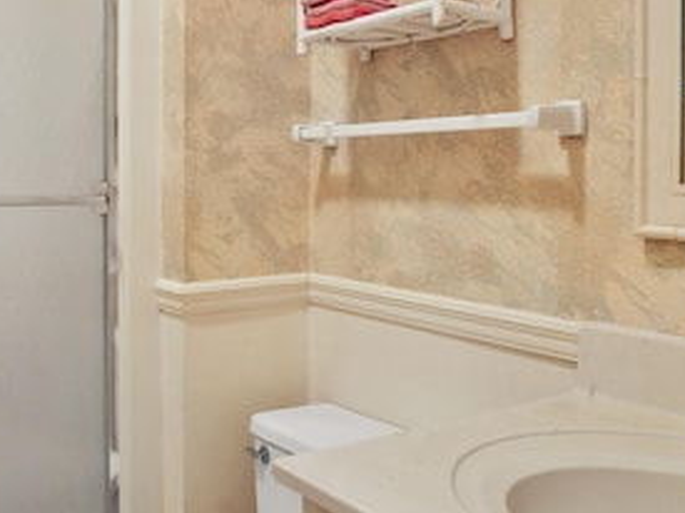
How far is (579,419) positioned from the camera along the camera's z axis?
1112 mm

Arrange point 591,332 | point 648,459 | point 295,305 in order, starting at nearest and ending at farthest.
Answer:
point 648,459, point 591,332, point 295,305

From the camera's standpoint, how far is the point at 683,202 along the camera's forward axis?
3.63 feet

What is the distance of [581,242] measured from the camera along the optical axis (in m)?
1.24

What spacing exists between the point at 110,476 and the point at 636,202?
3.89 ft

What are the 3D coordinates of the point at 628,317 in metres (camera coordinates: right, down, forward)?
(0.39, 0.08, 1.19)

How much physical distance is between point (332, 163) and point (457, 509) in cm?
96

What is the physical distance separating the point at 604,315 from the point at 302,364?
28.8 inches

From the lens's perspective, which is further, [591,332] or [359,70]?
[359,70]

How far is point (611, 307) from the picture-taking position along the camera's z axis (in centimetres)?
121

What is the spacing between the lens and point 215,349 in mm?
1639

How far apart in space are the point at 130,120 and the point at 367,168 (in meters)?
0.48

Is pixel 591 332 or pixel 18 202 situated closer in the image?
pixel 591 332

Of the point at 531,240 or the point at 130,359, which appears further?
the point at 130,359

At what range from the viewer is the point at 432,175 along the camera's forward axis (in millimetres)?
1464

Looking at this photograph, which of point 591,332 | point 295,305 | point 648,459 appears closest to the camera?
point 648,459

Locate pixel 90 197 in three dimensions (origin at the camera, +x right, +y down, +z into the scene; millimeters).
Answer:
(-522, -122, 1659)

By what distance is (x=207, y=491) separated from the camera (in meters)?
1.68

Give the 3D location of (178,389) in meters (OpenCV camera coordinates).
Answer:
(-0.33, 0.26, 1.63)

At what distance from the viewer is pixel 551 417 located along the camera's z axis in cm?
112

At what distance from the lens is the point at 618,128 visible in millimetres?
1174

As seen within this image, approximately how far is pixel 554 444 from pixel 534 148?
0.47 metres

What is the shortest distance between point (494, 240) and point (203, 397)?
665 millimetres
